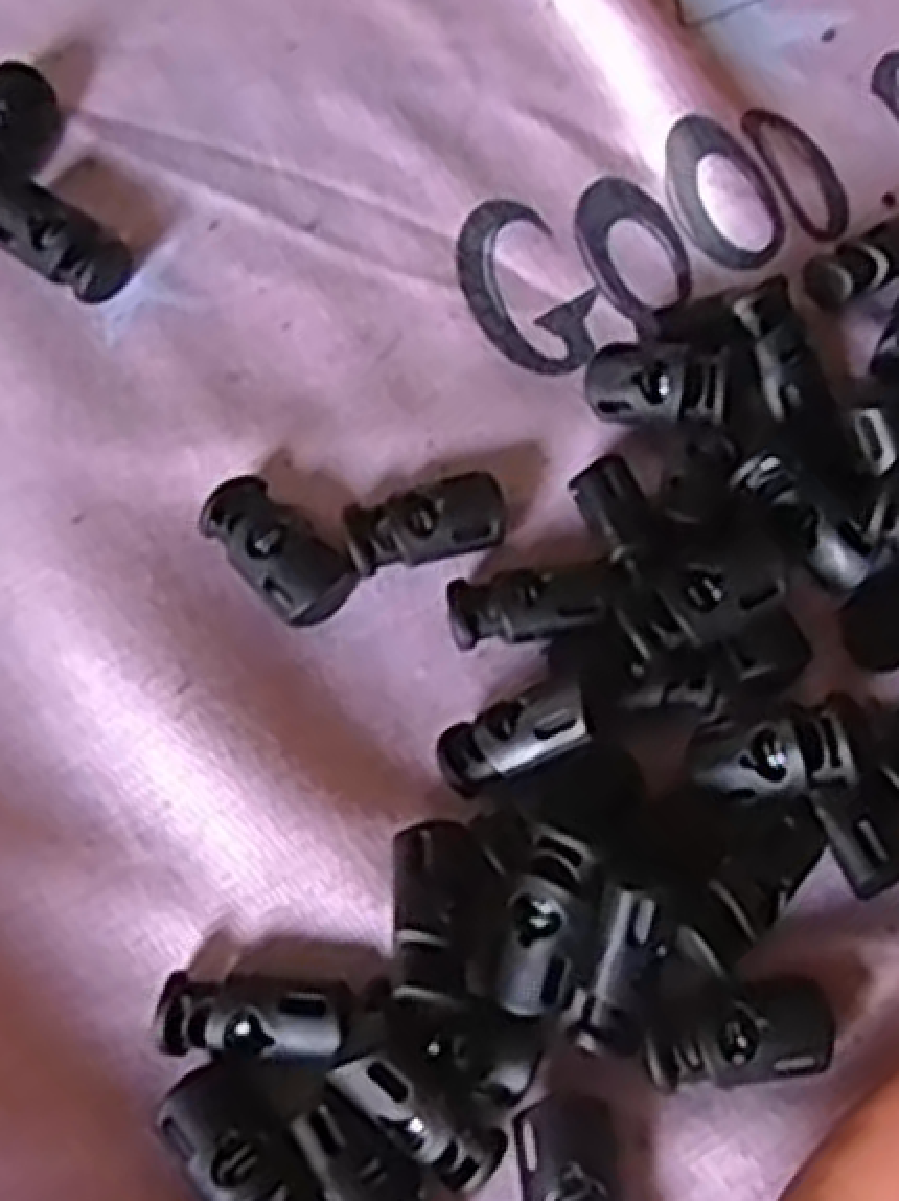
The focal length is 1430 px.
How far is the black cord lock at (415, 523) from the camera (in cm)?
24.5
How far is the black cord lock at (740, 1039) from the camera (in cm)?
21.2
